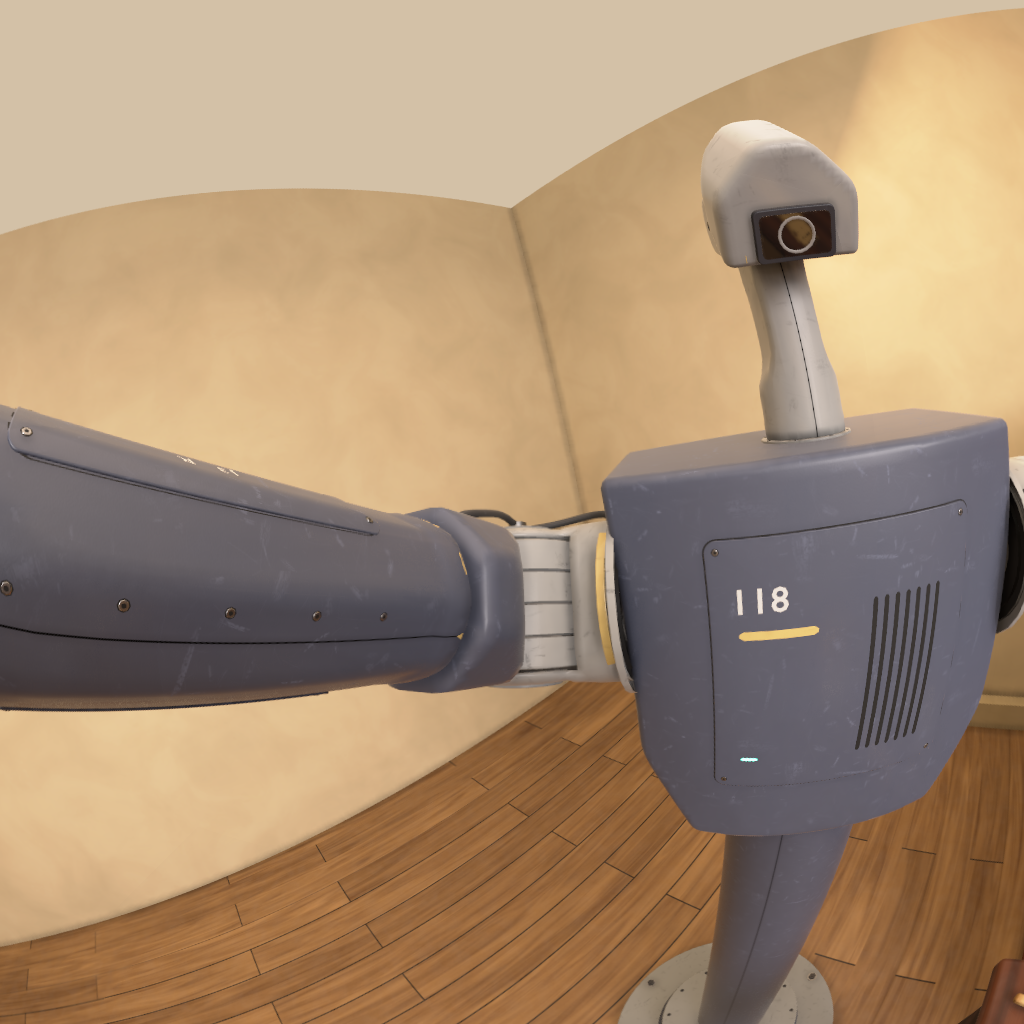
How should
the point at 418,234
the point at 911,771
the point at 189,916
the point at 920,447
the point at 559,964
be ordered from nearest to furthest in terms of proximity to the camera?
the point at 920,447, the point at 911,771, the point at 559,964, the point at 189,916, the point at 418,234

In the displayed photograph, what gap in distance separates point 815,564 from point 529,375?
2.24 meters

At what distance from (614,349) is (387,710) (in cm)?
193.9

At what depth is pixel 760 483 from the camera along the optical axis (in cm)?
22.9

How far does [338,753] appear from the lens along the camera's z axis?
1656 mm

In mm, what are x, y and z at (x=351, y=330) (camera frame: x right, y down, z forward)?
(-656, -742, 1728)

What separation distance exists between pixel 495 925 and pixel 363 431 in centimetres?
185.2

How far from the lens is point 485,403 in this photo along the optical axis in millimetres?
2158

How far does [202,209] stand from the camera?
1273 mm

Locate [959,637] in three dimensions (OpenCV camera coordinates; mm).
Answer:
(301, 84, 201)

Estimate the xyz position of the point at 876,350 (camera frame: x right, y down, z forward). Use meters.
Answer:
(1.289, -0.571, 1.223)

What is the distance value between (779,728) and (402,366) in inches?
75.25

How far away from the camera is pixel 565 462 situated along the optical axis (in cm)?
249.3

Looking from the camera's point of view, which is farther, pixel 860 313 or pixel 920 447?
pixel 860 313

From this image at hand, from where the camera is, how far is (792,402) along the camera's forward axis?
0.26 meters

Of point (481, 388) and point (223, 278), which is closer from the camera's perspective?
point (223, 278)

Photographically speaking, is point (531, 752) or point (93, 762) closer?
point (93, 762)

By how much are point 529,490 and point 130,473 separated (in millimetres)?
2234

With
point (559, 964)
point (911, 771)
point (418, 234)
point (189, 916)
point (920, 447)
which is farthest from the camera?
point (418, 234)

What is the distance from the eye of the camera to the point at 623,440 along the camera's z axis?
87.63 inches

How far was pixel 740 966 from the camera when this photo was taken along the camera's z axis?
369 millimetres

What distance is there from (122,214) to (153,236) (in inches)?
7.43

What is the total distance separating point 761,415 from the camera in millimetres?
1658
